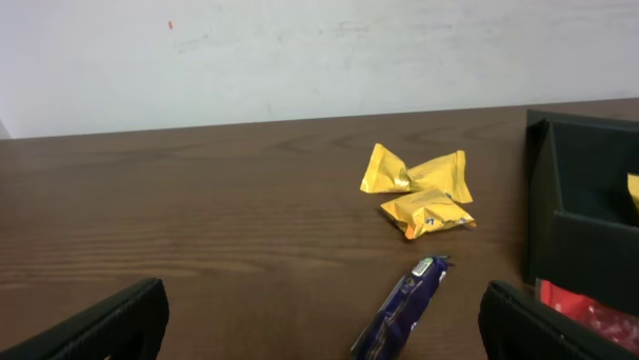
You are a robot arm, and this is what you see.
**Question:** In this picture, how far from the camera is the spot at pixel (x=268, y=222)? (Unit: cm)
**Answer:** 37.2

**Question:** In this picture, how far from the camera is the spot at pixel (x=114, y=341)? (Unit: cm)
**Answer:** 7.4

**Question:** In this picture, how far from the camera is the spot at pixel (x=238, y=154)? (Unit: cm)
**Answer:** 50.5

**Question:** In this picture, how far from the camera is the spot at pixel (x=262, y=24)? (Unit: cm)
**Answer:** 52.9

**Question:** In this picture, how far from the camera is the spot at pixel (x=622, y=122)? (Unit: cm)
**Answer:** 37.1

**Question:** In this picture, how far from the camera is the spot at pixel (x=95, y=40)? (Unit: cm)
**Answer:** 53.1

**Question:** Estimate the true distance between the spot at pixel (x=622, y=122) and the spot at pixel (x=1, y=146). (Unit: cm)
**Answer:** 88.7

